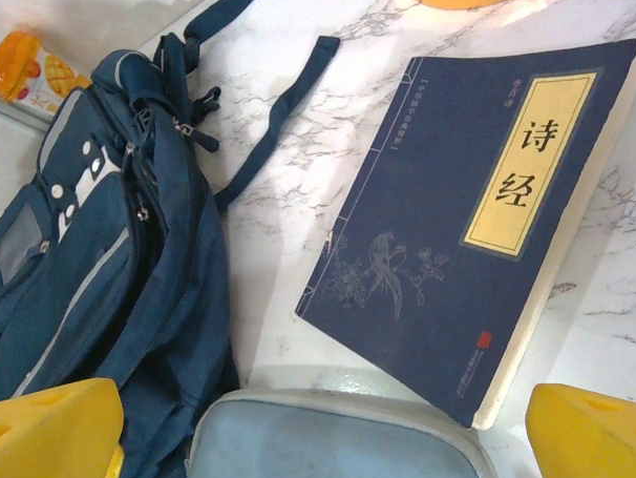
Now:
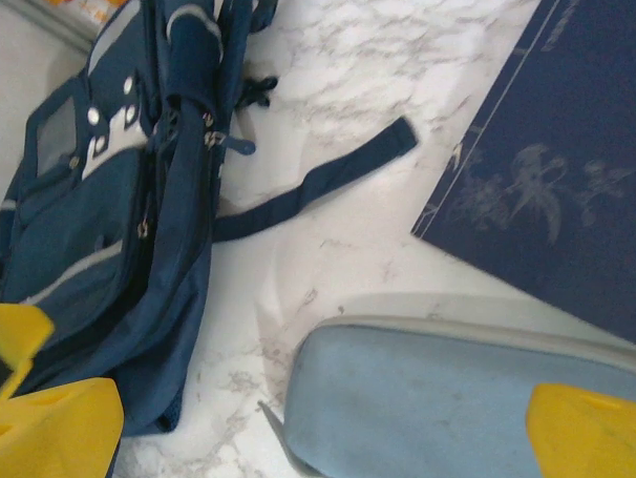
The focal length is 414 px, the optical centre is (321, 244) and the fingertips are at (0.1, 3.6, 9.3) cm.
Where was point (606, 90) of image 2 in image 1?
[433, 184]
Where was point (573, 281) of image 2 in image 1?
[409, 354]
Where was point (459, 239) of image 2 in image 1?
[329, 317]
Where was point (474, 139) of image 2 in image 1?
[342, 226]
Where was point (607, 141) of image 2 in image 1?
[433, 230]
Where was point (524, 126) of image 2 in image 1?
[377, 215]
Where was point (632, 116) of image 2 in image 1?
[450, 208]
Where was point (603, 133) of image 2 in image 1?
[431, 223]
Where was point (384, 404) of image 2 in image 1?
[261, 475]
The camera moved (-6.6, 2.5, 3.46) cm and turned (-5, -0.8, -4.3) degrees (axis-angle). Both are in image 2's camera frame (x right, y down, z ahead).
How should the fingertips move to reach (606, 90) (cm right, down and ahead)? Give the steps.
In image 1: (433, 184)
Lens distortion: small
Without the rotation = (433, 184) rotated by (5, 0.8, 4.3) degrees = (447, 155)
Disparity in x = 447 - 606 = -159 px
Pixels from centre = 447 - 321 = 126 px
Depth = (focal length * move right - pixels from centre * move ahead) / disparity = (414 * (-6.6) - 126 * 3.46) / (-159) = (-2732.4 - 435.96) / (-159) = -3168.36 / (-159) = 19.9 cm
Right of the camera = (x - centre x) * depth / focal length = (606 - 321) * 19.9 / 414 = 13.7 cm
Down from the camera = (y - centre y) * depth / focal length = (90 - 244) * 19.9 / 414 = -7.4 cm
Offset = (right, down, depth) - fingertips = (13.7, -7.4, 19.9) - (0.1, 3.6, 9.3) = (13.6, -11.0, 10.6) cm
Between the fingers? no
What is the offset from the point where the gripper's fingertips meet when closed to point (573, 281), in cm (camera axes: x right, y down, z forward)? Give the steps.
In image 1: (409, 354)
Lens distortion: small
Without the rotation = (409, 354) rotated by (5, 0.8, 4.3) degrees = (406, 323)
Disparity in x = 406 - 573 = -167 px
Pixels from centre = 406 - 321 = 85 px
Depth = (focal length * move right - pixels from centre * move ahead) / disparity = (414 * (-6.6) - 85 * 3.46) / (-167) = (-2732.4 - 294.1) / (-167) = -3026.5 / (-167) = 18.1 cm
Right of the camera = (x - centre x) * depth / focal length = (573 - 321) * 18.1 / 414 = 11.0 cm
Down from the camera = (y - centre y) * depth / focal length = (281 - 244) * 18.1 / 414 = 1.6 cm
Offset = (right, down, depth) - fingertips = (11.0, 1.6, 18.1) - (0.1, 3.6, 9.3) = (10.9, -2.0, 8.8) cm
Between the fingers? no
